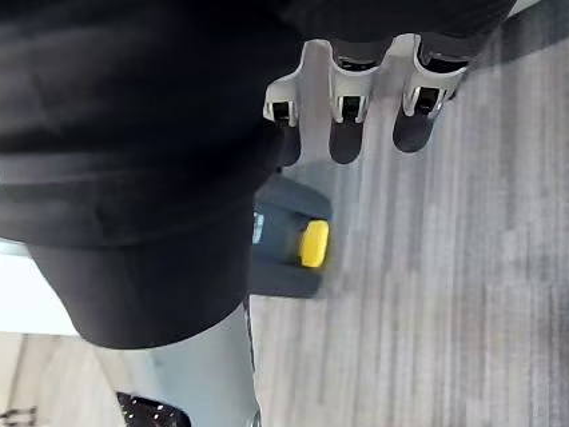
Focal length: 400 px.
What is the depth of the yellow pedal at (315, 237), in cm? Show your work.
Physical span ≈ 11.8 cm
Edge pixels: (315, 220), (315, 267)
Span in pixels = 267 − 220 = 47 px
Depth = focal length × physical span / span in pixels = 400 × 11.8 / 47 = 100.4 cm
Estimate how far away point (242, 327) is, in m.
0.07
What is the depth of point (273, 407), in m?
1.06
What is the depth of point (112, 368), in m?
0.06
